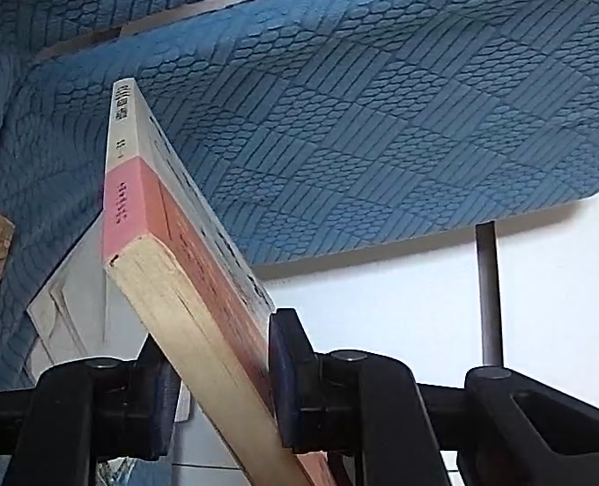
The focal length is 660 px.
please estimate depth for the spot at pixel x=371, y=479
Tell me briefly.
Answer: Its depth is about 2.9 in.
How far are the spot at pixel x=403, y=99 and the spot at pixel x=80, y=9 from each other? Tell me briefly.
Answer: Approximately 11.2 in.
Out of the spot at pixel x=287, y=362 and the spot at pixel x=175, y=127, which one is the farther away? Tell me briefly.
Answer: The spot at pixel x=175, y=127 is deeper.
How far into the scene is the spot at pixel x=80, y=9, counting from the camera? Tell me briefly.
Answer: Roughly 18.7 in.
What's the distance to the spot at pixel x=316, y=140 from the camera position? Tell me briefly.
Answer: 23.9 in.
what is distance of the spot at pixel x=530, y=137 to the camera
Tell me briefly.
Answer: Its depth is about 24.5 in.
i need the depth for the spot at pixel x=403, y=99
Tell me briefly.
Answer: Estimated at 22.2 in.
